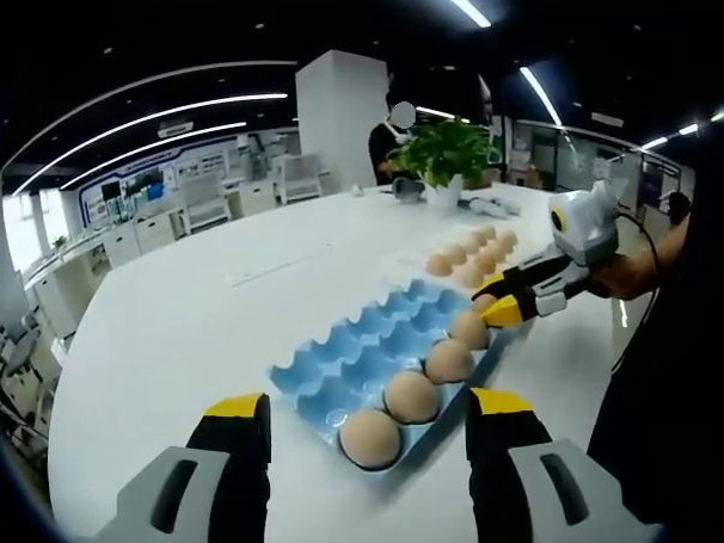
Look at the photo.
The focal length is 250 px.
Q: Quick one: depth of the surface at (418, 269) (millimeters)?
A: About 378 mm from the camera.
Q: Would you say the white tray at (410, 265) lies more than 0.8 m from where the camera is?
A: no
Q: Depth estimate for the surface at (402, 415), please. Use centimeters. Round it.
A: About 16 cm from the camera.
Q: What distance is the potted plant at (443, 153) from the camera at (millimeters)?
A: It's 730 mm away.
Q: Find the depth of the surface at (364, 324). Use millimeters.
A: About 289 mm from the camera.
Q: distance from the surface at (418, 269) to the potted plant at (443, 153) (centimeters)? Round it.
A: That's roughly 55 cm.
